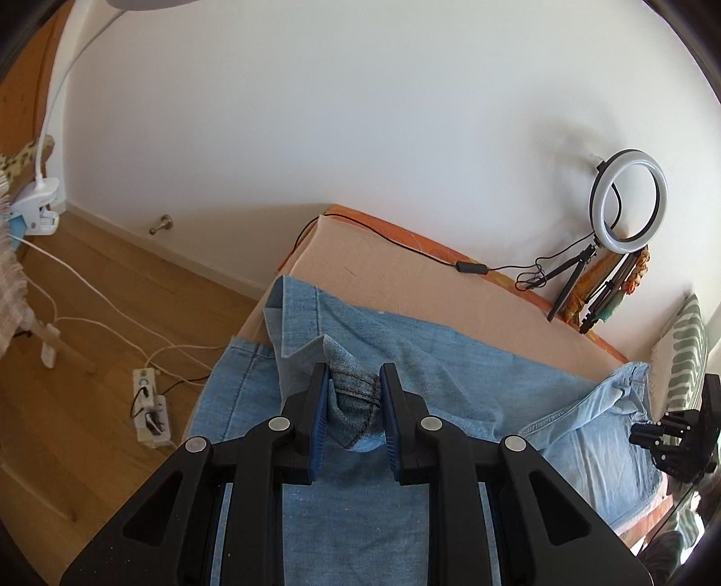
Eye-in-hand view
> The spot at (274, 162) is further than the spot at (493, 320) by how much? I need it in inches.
3.5 inches
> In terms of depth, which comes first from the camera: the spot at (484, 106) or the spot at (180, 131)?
the spot at (484, 106)
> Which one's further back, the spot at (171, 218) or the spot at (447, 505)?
the spot at (171, 218)
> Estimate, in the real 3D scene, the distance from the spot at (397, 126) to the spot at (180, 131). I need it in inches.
18.7 inches
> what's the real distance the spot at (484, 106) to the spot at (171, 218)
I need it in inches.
30.1 inches
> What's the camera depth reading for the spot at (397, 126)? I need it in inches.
16.2 inches
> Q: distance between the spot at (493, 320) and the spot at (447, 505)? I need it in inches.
15.8 inches
